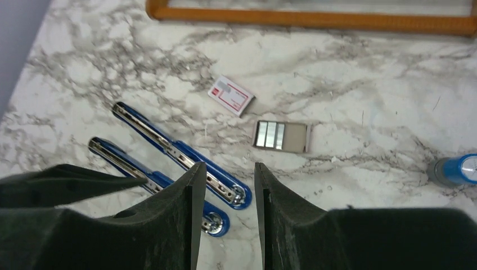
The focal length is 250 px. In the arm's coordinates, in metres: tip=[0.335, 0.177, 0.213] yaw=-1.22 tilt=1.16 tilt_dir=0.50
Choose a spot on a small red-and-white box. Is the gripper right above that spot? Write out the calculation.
Small red-and-white box: at (234, 98)
Spot straight below the gripper: (284, 185)
Gap right in the picture ≈ -0.065 m
Gap up in the picture ≈ 0.130 m
Picture right, in the arm's axes = (cos(yaw), sin(yaw)) = (cos(-1.22), sin(-1.22)) = (0.344, -0.939)
Picture up, in the arm's axes = (-sin(yaw), cos(yaw)) = (0.939, 0.344)
Move = gap right × picture right + gap up × picture up = -0.065 × (0.344, -0.939) + 0.130 × (0.939, 0.344) = (0.100, 0.106) m
Target = tip + move = (0.335, 0.177) + (0.100, 0.106) = (0.435, 0.283) m
Length of the move = √(0.100² + 0.106²) = 0.146 m
Lined up (within 0.02 m)? 0.146 ≥ 0.02, so no
